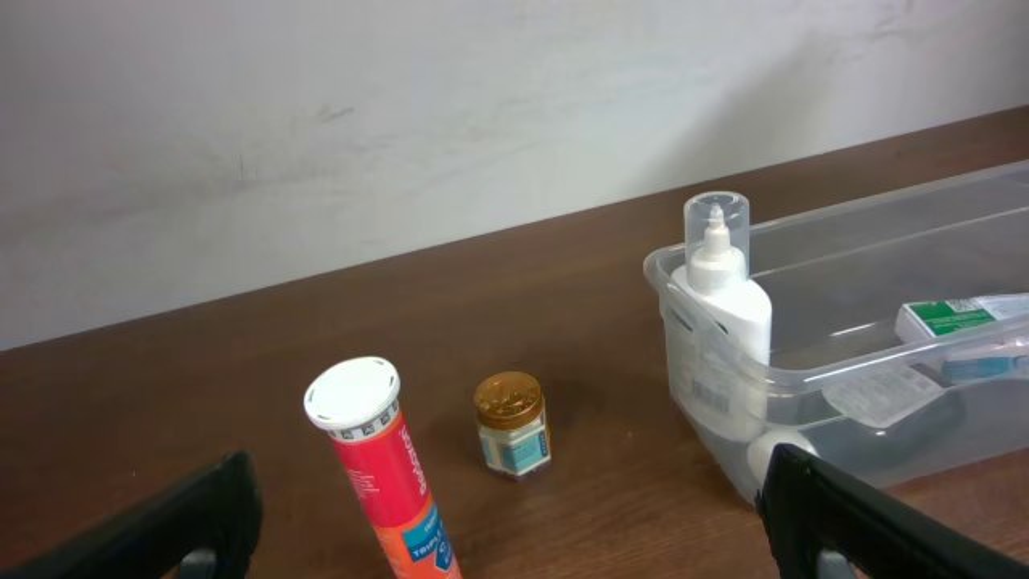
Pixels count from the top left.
(1) When the white cap @ x=356, y=388 is moved over to the gold lid, does it end up farther from the camera or closer to it?
(1) closer
(2) farther
Solution: 2
(2) left or right: which way does the white bottle go to reach the container @ x=926, y=242?
(1) left
(2) right
Solution: 2
(3) Taking the container @ x=926, y=242 as the fixed target, in which direction, right or left, must the white cap @ x=356, y=388 travel within the frame?
(1) left
(2) right
Solution: 2
